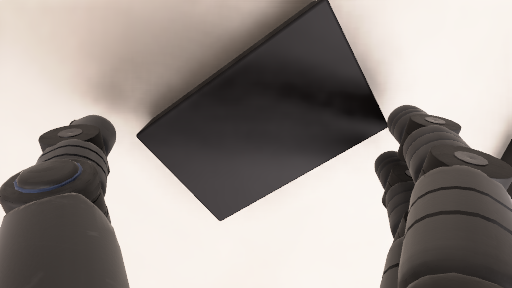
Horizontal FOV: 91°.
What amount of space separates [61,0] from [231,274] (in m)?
0.27

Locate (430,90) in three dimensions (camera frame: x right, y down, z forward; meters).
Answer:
(0.128, -0.039, 0.187)

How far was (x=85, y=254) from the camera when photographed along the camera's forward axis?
6.1 cm

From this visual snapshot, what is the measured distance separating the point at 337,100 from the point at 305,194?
3.88 inches

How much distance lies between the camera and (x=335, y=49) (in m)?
0.14

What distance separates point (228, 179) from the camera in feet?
0.59

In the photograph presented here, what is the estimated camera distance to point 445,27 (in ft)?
0.55

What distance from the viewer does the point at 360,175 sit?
21.7 cm

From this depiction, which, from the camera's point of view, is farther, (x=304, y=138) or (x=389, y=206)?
(x=304, y=138)

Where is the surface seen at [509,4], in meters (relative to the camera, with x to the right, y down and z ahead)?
(0.163, -0.090, 0.163)

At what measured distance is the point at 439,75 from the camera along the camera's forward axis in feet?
0.60

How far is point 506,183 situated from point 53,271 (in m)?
0.12

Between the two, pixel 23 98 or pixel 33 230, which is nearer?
pixel 33 230

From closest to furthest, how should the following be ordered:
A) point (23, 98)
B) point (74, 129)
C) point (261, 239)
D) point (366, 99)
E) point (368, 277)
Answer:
point (74, 129) → point (366, 99) → point (23, 98) → point (261, 239) → point (368, 277)

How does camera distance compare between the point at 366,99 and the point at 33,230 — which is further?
the point at 366,99

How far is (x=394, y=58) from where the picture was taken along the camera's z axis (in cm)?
17.6

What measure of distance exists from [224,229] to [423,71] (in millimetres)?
208

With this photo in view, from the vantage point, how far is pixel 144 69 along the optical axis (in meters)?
0.17

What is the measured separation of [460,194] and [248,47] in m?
0.14

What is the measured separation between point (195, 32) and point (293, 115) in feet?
0.27

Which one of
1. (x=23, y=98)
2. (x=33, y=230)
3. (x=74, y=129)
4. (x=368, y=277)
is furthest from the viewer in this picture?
(x=368, y=277)

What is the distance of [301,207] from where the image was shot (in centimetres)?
23.1

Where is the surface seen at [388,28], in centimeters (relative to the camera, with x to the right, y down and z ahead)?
(8.7, -7.6, 16.8)
